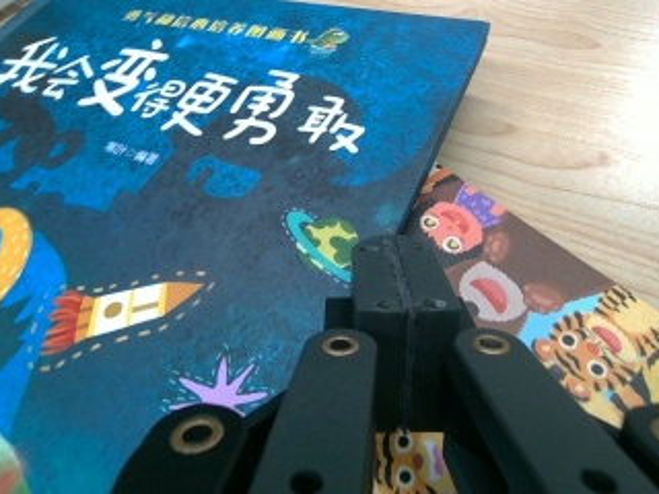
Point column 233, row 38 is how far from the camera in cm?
Approximately 18.2 centimetres
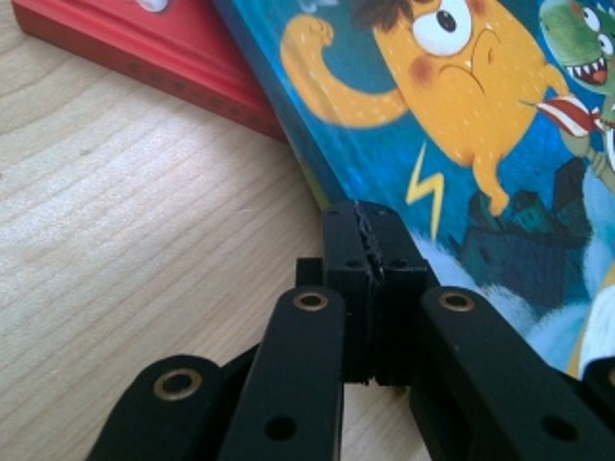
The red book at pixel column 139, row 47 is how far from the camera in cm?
Approximately 11.3 centimetres
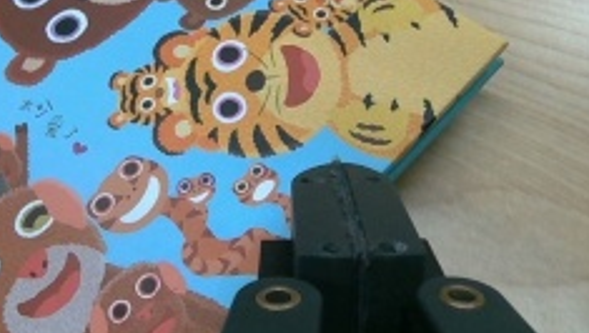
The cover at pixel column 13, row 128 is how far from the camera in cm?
Approximately 12.9 centimetres
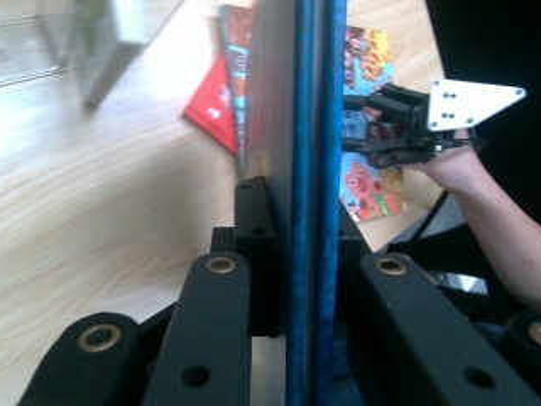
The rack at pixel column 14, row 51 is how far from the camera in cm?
Approximately 28.7 centimetres
